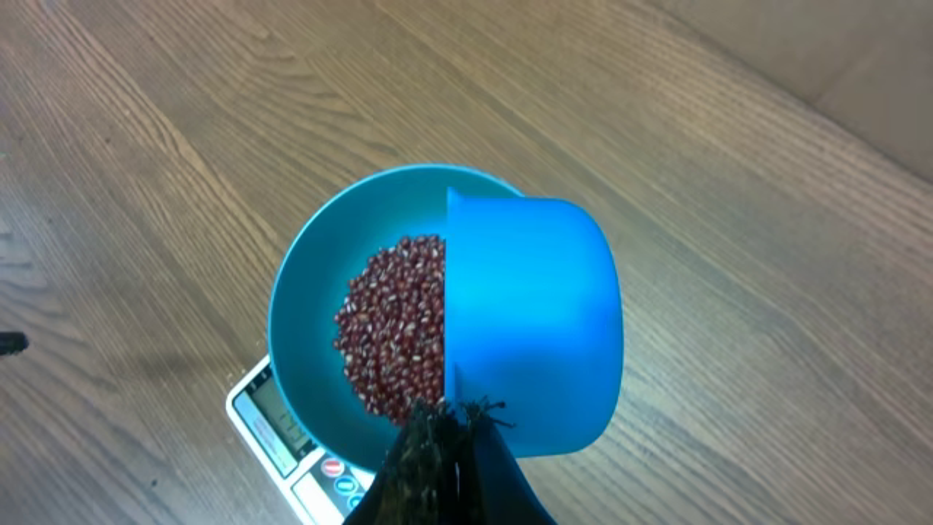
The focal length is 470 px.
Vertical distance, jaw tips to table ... 24.1 cm
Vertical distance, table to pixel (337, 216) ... 9.1 cm
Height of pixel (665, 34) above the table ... 0.0 cm
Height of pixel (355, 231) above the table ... 7.2 cm
